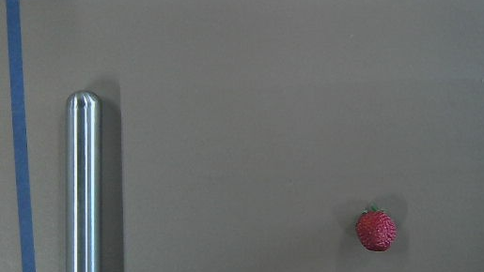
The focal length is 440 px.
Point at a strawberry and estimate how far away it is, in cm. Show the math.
Location: (376, 231)
Edges: (359, 214), (390, 245)
Apparent span = √((390 − 359)² + (245 − 214)²) = 44 px
Actual span ≈ 3.2 cm
Depth = focal length × actual span ÷ apparent span = 440 × 3.2 ÷ 44 = 32.0 cm
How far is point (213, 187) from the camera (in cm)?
34.6
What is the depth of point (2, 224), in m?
0.333
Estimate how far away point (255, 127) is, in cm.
34.7
